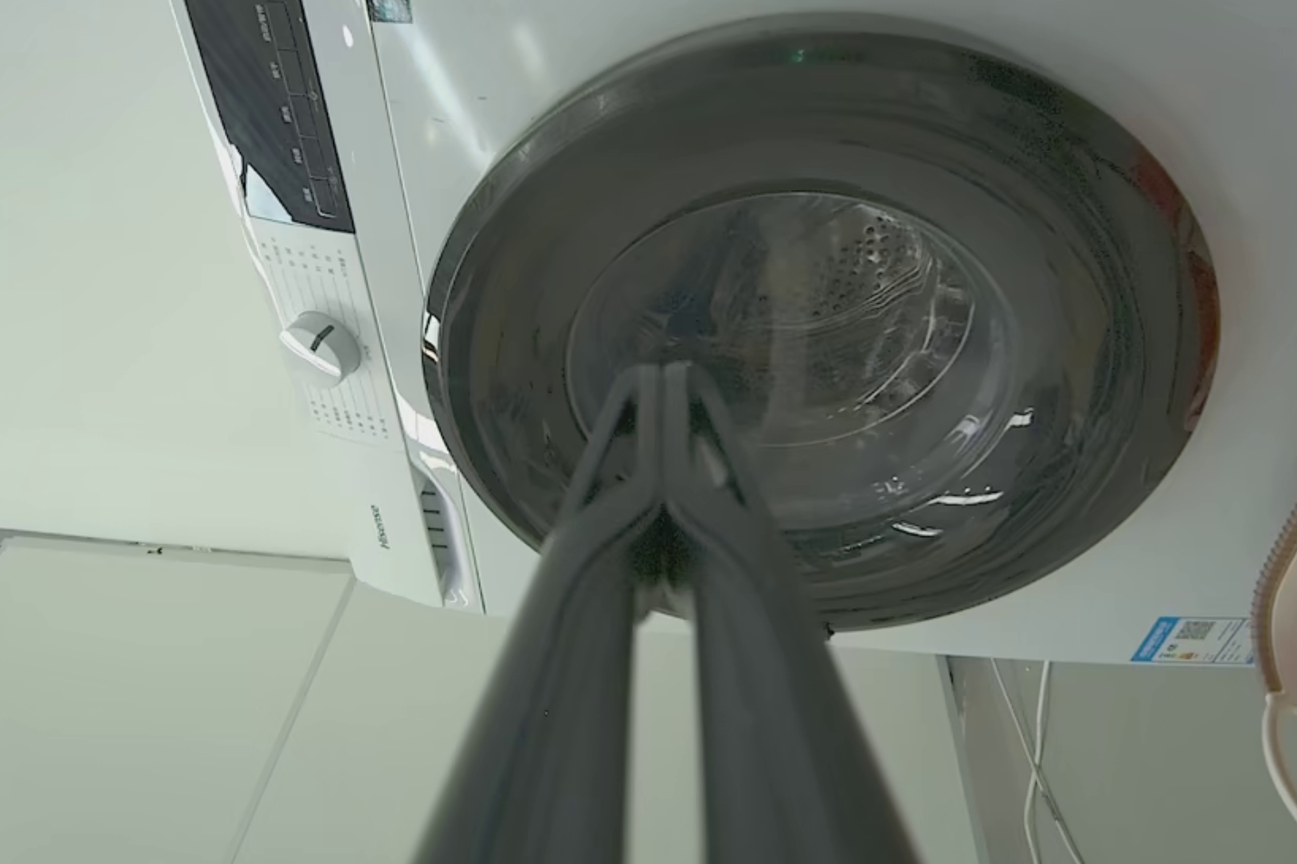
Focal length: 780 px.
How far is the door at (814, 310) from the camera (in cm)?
46.3
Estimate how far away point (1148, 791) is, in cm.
89.5
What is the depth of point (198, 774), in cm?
122.4
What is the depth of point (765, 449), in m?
0.616
